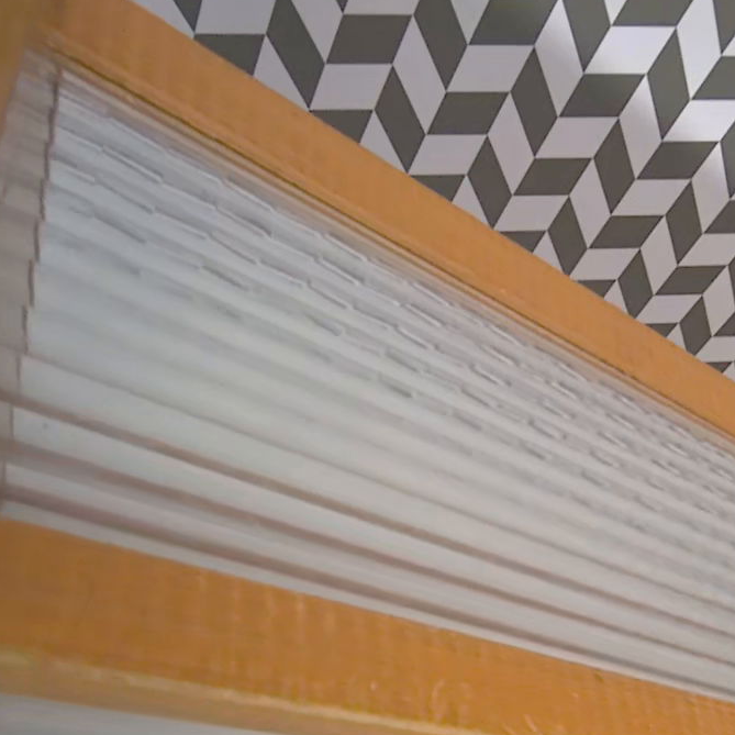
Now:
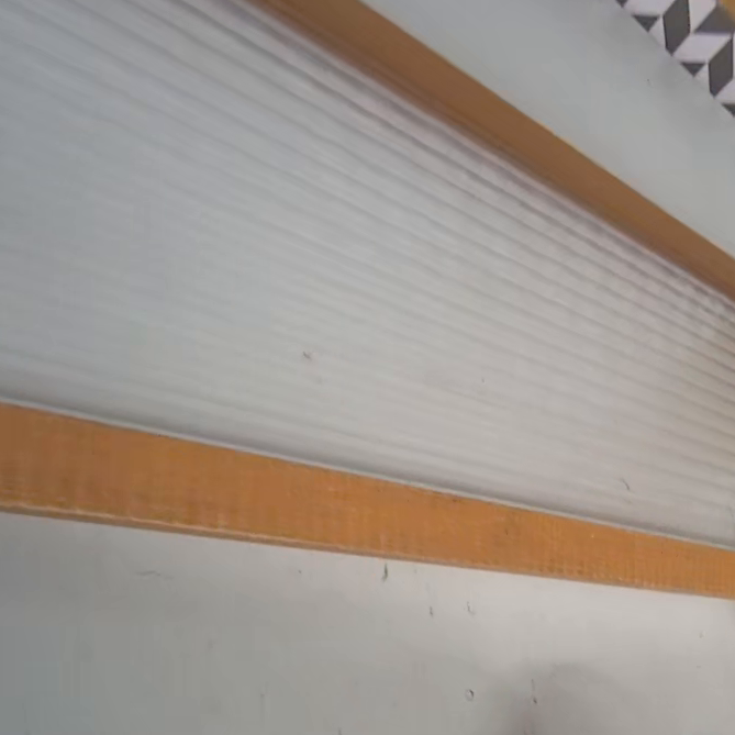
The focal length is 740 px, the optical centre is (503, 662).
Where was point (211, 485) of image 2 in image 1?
out of view
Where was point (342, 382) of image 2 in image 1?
out of view
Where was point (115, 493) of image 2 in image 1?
out of view
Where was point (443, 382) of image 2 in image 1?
out of view
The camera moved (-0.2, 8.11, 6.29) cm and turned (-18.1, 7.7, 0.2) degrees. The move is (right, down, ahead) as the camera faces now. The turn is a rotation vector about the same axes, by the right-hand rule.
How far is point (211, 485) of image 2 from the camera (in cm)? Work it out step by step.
Same point in image 1: out of view, so can't triangulate
Depth by eye ≈ 19.3 cm
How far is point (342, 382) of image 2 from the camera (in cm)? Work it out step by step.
Same point in image 1: out of view, so can't triangulate
Depth by eye ≈ 24.5 cm
